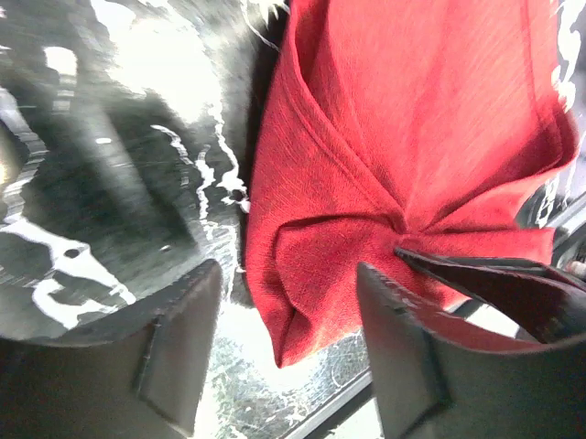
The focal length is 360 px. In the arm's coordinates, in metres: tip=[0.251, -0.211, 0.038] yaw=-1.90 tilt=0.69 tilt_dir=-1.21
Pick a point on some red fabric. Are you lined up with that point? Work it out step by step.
Red fabric: pixel (416, 123)
Where the gripper would land if lowered vertically: (265, 247)
Gap right in the picture ≈ 0.094 m
Gap up in the picture ≈ 0.049 m
Picture right, in the arm's axes = (cos(yaw), sin(yaw)) = (cos(-1.90), sin(-1.90)) = (-0.323, -0.946)
Picture up, in the arm's axes = (-sin(yaw), cos(yaw)) = (0.946, -0.323)
Move = gap right · picture right + gap up · picture up = 0.094 · (-0.323, -0.946) + 0.049 · (0.946, -0.323) = (0.016, -0.105) m
New position = tip + move = (0.251, -0.211) + (0.016, -0.105) = (0.267, -0.316) m
Length of the move = √(0.016² + (-0.105)²) = 0.106 m
Lined up (within 0.02 m)? 0.106 ≥ 0.02, so no
